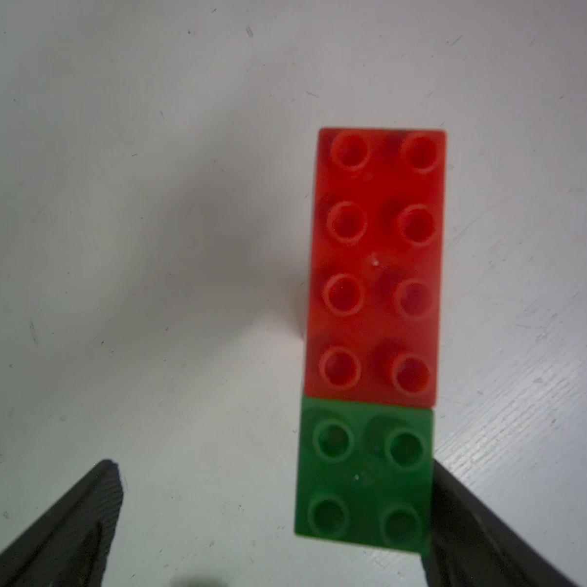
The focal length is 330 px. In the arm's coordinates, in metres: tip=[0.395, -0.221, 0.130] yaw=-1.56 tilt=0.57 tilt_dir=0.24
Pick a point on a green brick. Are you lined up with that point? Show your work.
Green brick: at (366, 445)
Where the gripper would land: (294, 389)
Gap right in the image ~ 0.025 m
Gap up in the image ~ 0.015 m, ignoring height (the point only appears below the landing spot because of the viewpoint)
Image right, in the arm's axes = (cos(yaw), sin(yaw)) = (cos(-1.56), sin(-1.56)) = (0.011, -1.000)
Image up, in the arm's axes = (-sin(yaw), cos(yaw)) = (1.000, 0.011)
Move = gap right * image right + gap up * image up = 0.025 * (0.011, -1.000) + 0.015 * (1.000, 0.011) = (0.015, -0.025) m
Goal = tip + move = (0.395, -0.221) + (0.015, -0.025) = (0.410, -0.246) m
Length of the move = sqrt(0.015**2 + (-0.025)**2) = 0.029 m
Lined up (within 0.02 m)? 0.029 >= 0.02, so no
